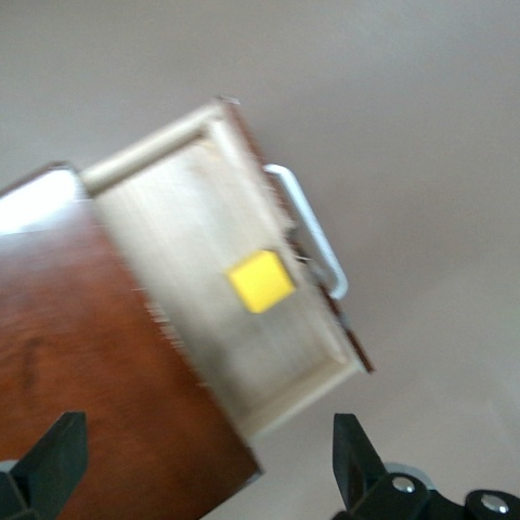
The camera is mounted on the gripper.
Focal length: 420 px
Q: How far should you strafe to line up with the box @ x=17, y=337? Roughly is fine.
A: left 17 cm
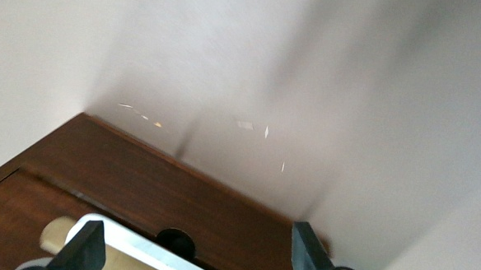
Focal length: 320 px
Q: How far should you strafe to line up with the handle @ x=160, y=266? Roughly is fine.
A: left 3 cm
